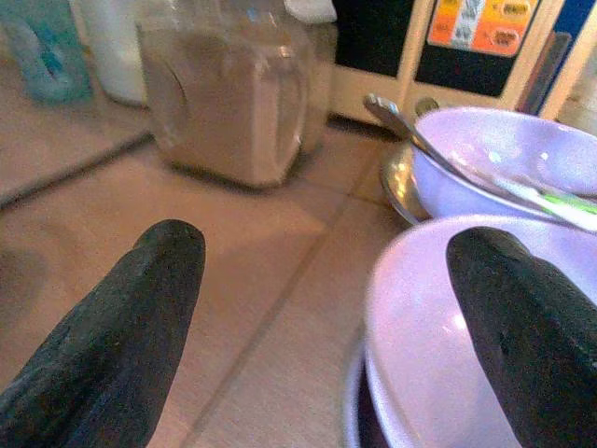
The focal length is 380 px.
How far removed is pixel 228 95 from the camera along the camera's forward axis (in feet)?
0.781

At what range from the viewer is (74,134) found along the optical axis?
339 millimetres

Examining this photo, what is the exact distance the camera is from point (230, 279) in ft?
0.723

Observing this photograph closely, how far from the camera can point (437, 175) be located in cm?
20.8

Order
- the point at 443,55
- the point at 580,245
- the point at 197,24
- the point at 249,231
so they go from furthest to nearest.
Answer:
1. the point at 443,55
2. the point at 249,231
3. the point at 197,24
4. the point at 580,245

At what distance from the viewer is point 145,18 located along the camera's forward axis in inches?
8.81

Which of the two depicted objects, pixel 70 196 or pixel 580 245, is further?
pixel 70 196

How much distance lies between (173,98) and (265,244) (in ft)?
0.385

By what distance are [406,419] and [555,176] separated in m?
0.239

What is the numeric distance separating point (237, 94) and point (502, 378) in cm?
21.1

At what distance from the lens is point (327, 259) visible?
239 mm

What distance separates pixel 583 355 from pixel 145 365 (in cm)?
7.1

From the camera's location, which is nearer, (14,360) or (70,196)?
(14,360)

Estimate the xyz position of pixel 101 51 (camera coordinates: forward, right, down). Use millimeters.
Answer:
(368, -196, -167)

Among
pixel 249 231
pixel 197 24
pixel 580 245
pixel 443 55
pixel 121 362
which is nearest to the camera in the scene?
pixel 121 362

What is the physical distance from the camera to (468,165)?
271 mm

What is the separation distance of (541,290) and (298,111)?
218 mm

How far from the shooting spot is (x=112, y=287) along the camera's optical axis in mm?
69

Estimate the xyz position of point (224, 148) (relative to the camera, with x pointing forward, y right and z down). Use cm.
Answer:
(26.2, -5.3, -5.1)

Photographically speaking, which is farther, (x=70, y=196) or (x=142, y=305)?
(x=70, y=196)

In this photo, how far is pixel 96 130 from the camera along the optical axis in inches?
13.79

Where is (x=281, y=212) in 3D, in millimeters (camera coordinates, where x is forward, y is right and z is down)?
(274, -14, -7)

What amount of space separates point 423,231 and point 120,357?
131 millimetres
